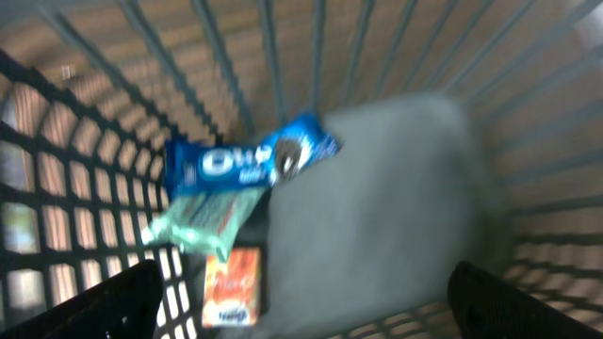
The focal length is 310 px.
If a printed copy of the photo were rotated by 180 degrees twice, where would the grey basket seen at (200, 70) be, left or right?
left
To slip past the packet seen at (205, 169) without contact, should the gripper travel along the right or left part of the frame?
right
